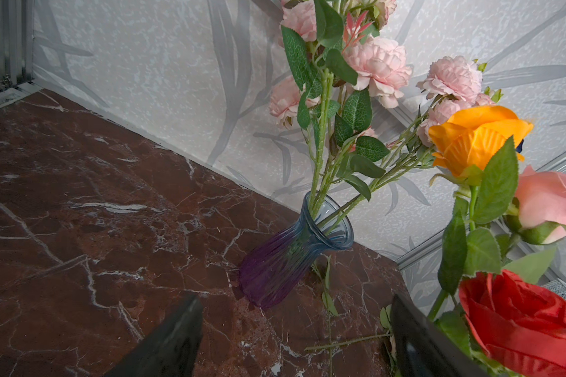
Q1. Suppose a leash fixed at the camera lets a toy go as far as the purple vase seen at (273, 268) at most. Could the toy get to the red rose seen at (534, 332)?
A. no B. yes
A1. B

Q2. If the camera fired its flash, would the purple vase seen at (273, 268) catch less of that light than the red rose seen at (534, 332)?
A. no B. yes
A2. B

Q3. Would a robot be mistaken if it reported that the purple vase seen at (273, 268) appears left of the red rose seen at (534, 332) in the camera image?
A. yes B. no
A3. B

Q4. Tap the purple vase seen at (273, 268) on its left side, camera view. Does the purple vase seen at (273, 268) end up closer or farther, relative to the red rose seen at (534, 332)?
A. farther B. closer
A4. B

